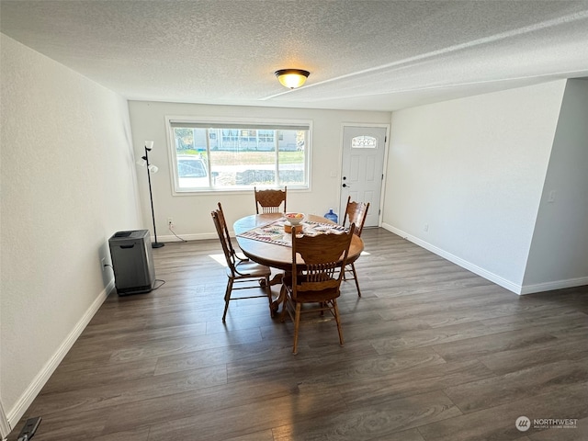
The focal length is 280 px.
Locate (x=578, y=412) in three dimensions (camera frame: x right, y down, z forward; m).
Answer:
(1.74, 1.17, 1.70)

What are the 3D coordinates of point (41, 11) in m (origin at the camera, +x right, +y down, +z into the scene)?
(-1.21, -1.01, 1.34)

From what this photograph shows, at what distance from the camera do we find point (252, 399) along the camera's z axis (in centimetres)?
177

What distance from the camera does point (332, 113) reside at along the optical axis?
495cm

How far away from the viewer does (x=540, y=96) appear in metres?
2.76

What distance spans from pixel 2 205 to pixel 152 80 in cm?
181

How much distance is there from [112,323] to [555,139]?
14.8ft

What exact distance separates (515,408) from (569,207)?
7.78 feet

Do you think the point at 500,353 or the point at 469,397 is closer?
the point at 469,397

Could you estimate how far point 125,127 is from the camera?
3.96 meters

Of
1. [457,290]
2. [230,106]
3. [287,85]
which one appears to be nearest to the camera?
[287,85]

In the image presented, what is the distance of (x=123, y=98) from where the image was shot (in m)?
3.89

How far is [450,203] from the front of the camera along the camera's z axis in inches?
155

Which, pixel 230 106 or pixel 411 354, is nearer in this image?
pixel 411 354

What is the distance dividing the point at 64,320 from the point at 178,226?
8.80 ft

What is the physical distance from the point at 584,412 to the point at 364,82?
297 centimetres

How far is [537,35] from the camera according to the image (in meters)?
1.52

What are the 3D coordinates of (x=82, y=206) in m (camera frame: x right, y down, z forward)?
(-1.93, -0.13, 2.53)

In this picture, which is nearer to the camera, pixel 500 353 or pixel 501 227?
pixel 500 353

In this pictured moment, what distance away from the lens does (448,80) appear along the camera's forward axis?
105 inches

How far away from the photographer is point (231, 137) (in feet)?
15.4

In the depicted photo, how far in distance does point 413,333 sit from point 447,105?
3.19 meters

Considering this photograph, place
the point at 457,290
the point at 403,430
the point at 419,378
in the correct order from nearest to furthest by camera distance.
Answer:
1. the point at 403,430
2. the point at 419,378
3. the point at 457,290
